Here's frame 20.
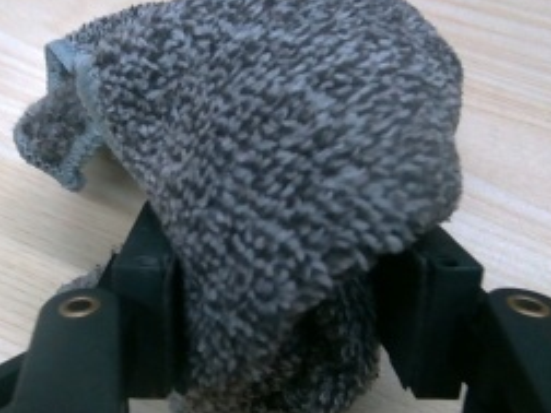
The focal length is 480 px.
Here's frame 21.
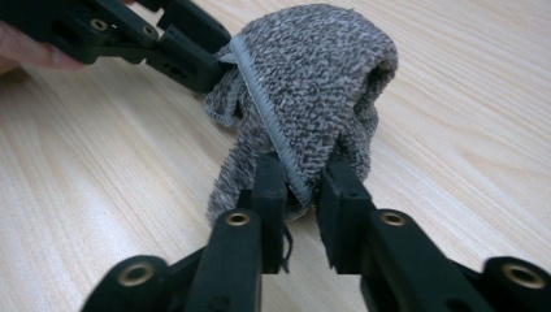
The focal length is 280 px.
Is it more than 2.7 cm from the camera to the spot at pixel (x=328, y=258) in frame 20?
Yes

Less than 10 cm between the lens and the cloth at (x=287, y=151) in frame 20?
Yes

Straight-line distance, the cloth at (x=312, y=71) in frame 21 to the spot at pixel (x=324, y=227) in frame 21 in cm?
About 5.0 cm.

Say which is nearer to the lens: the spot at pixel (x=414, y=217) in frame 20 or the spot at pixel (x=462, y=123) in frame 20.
The spot at pixel (x=414, y=217) in frame 20, I think.

